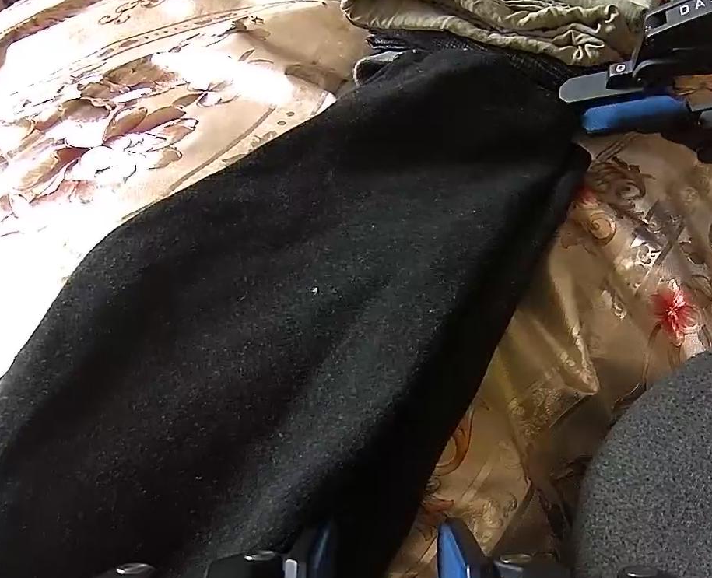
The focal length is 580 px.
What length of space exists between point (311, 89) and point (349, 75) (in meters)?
0.06

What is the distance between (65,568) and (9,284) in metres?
0.19

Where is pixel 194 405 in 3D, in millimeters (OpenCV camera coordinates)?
(-47, 33, 162)

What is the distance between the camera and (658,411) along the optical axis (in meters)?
0.18

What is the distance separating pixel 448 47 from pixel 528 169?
0.416ft

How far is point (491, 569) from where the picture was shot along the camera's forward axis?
9.6 cm

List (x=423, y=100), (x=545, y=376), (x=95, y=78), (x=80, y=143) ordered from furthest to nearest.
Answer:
(x=95, y=78) > (x=80, y=143) > (x=423, y=100) > (x=545, y=376)

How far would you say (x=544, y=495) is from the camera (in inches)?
7.62

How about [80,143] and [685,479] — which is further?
[80,143]

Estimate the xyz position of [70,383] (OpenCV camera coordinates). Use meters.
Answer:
(-0.092, 0.027, 0.169)

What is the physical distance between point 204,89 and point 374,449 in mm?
322

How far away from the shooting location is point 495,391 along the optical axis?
0.21 metres

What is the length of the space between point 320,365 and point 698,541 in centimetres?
12.4

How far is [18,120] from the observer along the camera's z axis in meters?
0.42

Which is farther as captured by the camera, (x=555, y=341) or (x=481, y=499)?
(x=555, y=341)

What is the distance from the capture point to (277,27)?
1.528 ft

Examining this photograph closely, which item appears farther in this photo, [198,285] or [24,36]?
[24,36]

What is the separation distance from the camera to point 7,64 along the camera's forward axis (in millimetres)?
559

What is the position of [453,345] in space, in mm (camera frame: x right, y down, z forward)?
(33, 19, 195)

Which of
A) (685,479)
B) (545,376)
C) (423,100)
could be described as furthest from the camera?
(423,100)

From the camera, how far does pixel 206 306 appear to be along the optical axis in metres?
0.19

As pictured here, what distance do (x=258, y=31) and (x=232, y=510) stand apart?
42.7 centimetres

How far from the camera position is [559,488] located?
0.20 metres
